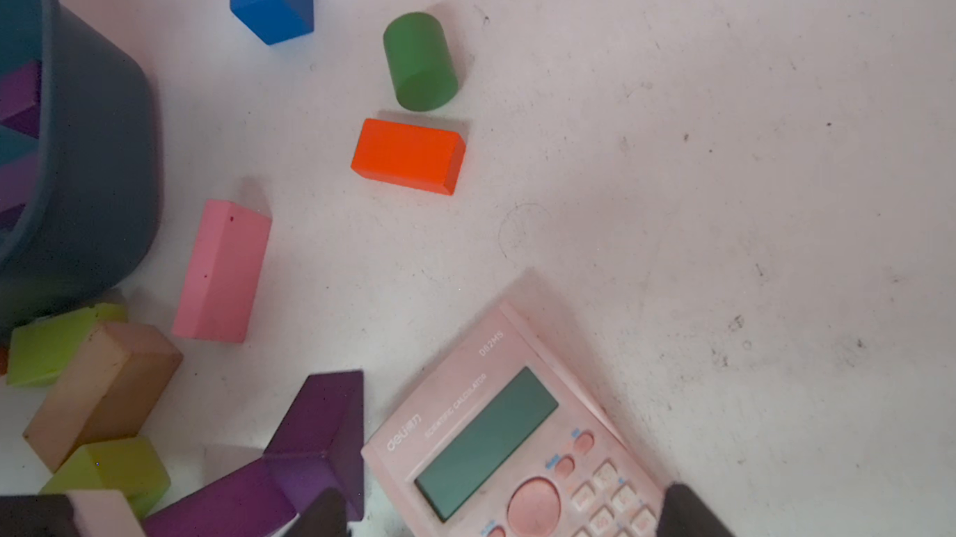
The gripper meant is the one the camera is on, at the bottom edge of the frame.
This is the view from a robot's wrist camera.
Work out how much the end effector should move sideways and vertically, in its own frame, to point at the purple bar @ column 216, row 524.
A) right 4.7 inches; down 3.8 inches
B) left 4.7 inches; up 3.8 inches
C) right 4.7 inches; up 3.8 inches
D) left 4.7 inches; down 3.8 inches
D
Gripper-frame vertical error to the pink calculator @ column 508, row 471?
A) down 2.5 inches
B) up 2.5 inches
A
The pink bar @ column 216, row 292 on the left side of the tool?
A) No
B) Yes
B
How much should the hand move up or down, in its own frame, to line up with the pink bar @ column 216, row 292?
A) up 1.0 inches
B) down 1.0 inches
B
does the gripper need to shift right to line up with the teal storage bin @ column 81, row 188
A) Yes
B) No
B
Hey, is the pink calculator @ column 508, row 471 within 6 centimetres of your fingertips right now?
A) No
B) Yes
A
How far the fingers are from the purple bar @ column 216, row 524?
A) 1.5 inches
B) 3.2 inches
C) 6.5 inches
C
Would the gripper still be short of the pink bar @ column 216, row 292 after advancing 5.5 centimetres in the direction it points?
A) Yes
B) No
A
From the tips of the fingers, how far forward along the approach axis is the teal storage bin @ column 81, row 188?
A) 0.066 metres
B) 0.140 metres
B
